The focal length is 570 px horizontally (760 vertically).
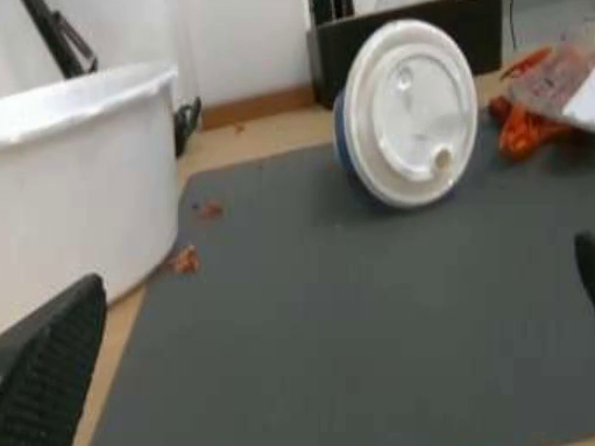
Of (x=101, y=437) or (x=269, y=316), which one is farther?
(x=269, y=316)

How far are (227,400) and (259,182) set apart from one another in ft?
0.86

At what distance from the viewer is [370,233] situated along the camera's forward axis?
1.197 feet

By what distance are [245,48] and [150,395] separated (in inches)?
20.66

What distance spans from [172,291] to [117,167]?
68mm

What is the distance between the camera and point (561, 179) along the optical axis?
372mm

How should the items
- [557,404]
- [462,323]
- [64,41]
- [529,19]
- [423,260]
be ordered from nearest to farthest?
[557,404] → [462,323] → [423,260] → [64,41] → [529,19]

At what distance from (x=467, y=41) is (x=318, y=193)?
0.35 metres

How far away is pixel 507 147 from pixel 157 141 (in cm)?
24.5

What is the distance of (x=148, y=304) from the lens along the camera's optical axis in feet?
1.12

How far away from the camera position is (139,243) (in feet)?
1.17

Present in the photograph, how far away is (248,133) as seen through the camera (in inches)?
26.87

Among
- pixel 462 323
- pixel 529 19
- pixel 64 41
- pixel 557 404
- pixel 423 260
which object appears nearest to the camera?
pixel 557 404

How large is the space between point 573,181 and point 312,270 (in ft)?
0.58

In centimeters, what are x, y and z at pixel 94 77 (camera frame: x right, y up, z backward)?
(-17.1, 9.2, -47.4)

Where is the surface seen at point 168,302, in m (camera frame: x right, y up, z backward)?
(-0.078, -0.036, -0.341)

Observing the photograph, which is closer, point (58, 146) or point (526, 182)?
point (58, 146)

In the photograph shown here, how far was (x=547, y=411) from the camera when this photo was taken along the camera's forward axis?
209 mm

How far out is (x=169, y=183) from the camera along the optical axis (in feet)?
1.27

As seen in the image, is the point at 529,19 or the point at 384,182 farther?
the point at 529,19

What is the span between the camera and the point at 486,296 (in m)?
0.28

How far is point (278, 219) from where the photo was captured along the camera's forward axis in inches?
16.38

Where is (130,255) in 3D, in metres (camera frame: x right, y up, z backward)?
(-0.104, -0.015, -0.352)
